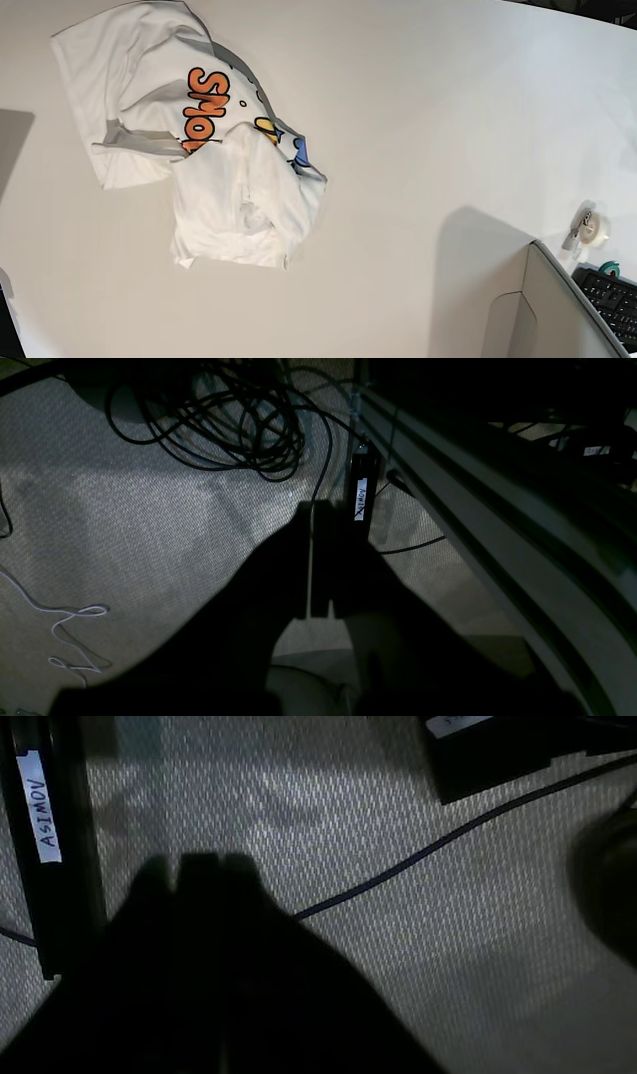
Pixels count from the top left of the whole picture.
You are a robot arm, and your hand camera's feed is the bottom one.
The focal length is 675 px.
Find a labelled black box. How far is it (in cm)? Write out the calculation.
Pixel: (43, 827)
Endpoints: (10, 831), (90, 817)
Size in the image = √((90 − 10)² + (831 − 817)²) = 81 px
Actual size ≈ 6.6 cm
Distance = focal length × actual size / size in the image = 675 × 6.6 / 81 = 55.0 cm
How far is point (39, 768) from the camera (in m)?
0.523
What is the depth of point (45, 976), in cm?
63.7
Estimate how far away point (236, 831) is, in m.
0.588
